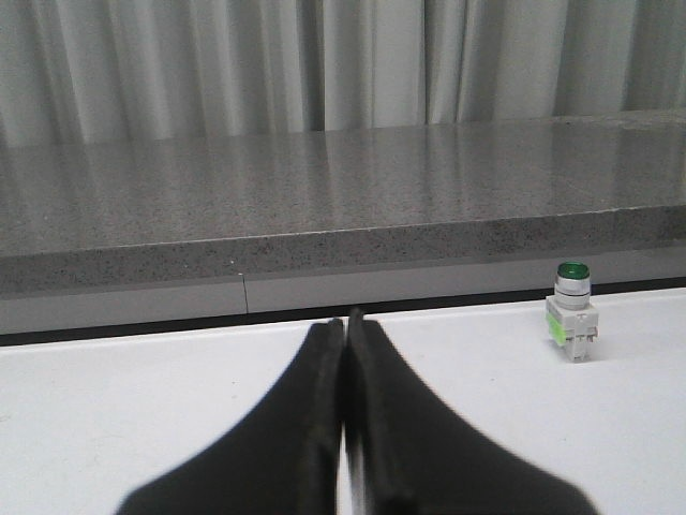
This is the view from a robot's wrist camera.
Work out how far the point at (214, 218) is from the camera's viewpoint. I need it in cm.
Approximately 56.7 cm.
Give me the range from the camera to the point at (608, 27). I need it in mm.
Roughly 1127 mm.
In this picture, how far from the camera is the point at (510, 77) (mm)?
1133 mm from the camera.
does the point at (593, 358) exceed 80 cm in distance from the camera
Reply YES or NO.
NO
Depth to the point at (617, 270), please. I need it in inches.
The point at (617, 270) sits about 22.0 in away.
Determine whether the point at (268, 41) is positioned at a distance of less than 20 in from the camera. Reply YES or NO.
NO
